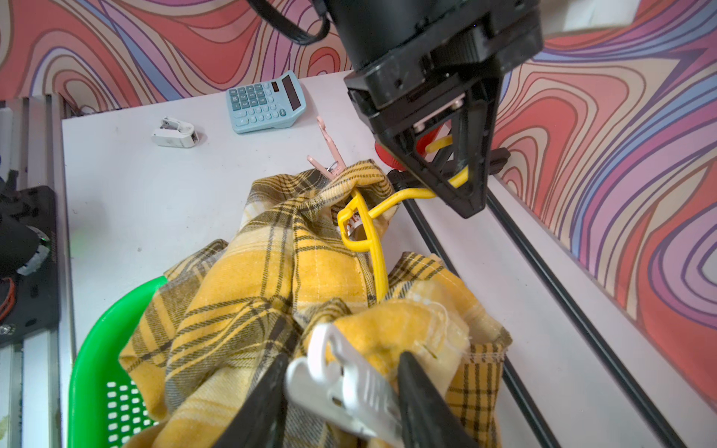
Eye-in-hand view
**Question:** How far is the yellow plaid shirt at (248, 295) from the end of the gripper fingers?
a) 0.021 m
b) 0.042 m
c) 0.085 m
**Answer:** c

